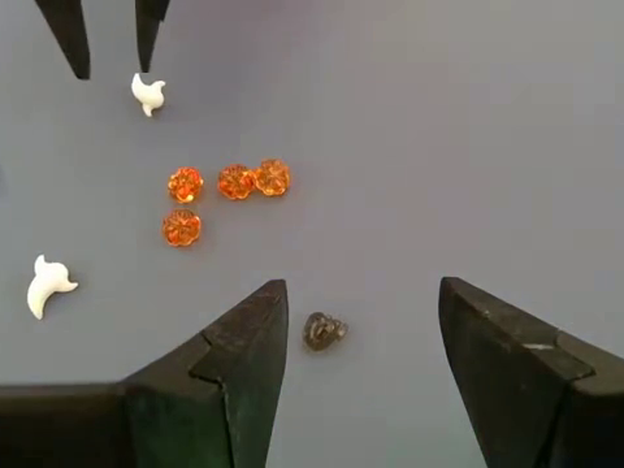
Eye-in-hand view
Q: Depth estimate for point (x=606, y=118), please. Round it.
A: About 12 inches.
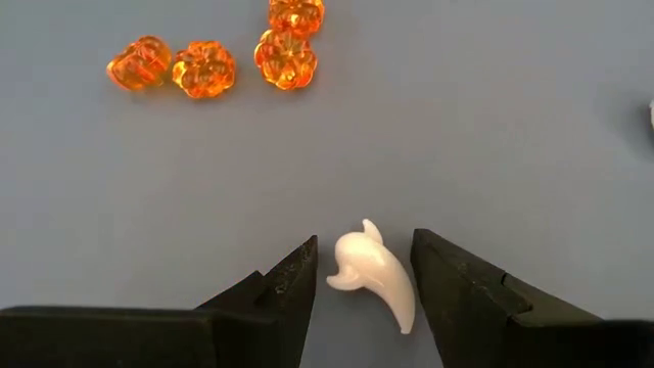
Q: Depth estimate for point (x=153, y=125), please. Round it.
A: About 5 inches.
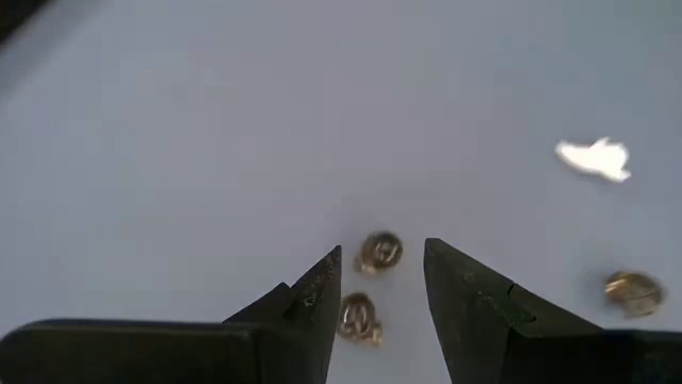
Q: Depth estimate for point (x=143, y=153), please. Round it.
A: About 7 inches.
